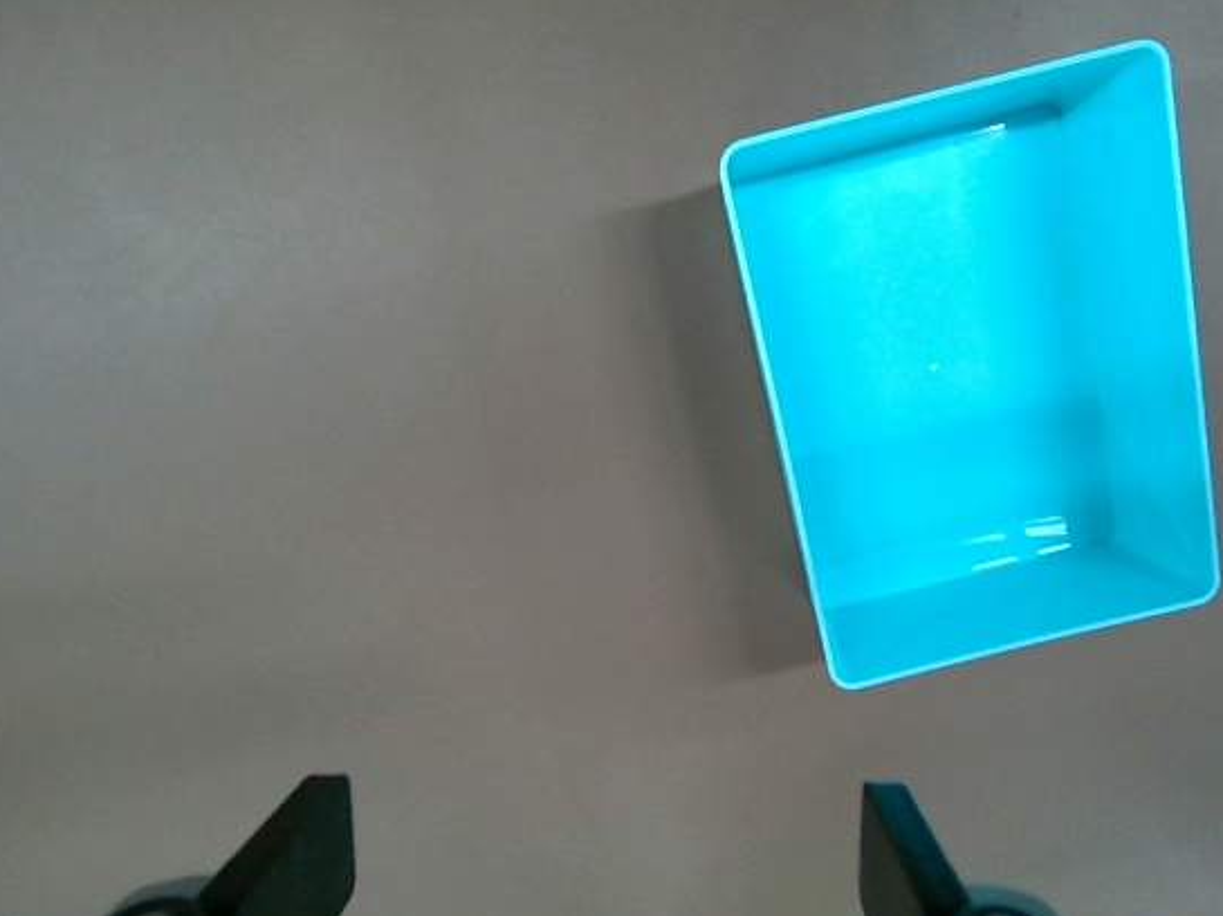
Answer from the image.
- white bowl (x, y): White bowl not found.
